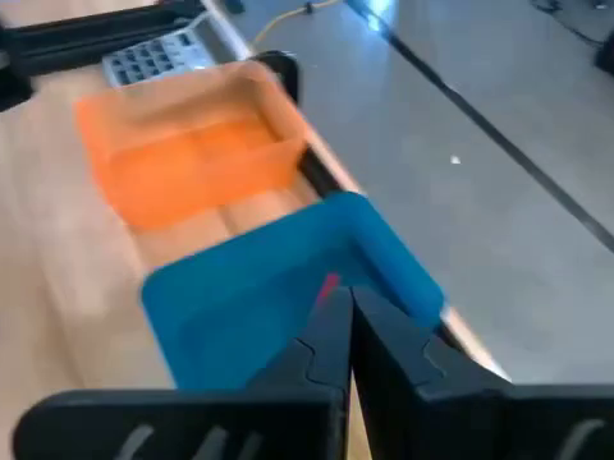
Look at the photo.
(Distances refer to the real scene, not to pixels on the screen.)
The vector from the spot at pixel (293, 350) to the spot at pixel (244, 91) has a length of 43.0 cm.
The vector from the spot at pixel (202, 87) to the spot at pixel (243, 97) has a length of 4.7 cm.
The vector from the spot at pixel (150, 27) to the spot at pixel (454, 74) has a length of 189.8 cm.
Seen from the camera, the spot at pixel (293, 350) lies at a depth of 6.9 cm.
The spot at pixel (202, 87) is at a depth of 43.7 cm.
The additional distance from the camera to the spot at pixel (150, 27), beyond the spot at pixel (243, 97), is 7.1 cm.
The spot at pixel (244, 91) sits 45.8 cm from the camera.
